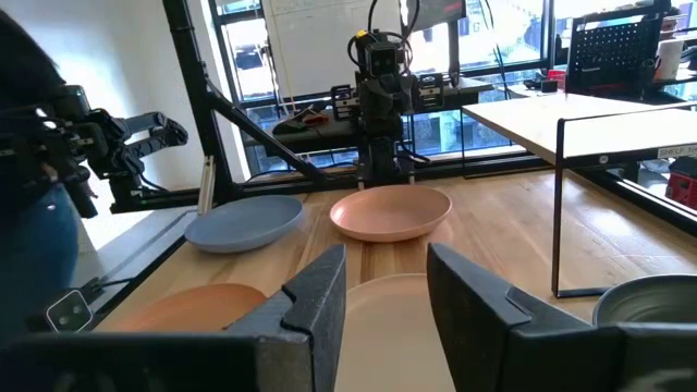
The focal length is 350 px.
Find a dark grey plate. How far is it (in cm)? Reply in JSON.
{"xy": [243, 224], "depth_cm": 64.6}
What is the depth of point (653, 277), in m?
0.327
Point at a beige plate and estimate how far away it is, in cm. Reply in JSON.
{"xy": [393, 357], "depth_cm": 31.6}
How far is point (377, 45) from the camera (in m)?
0.568
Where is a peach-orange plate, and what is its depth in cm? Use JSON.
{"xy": [395, 212], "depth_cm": 61.5}
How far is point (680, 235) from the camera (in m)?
0.431
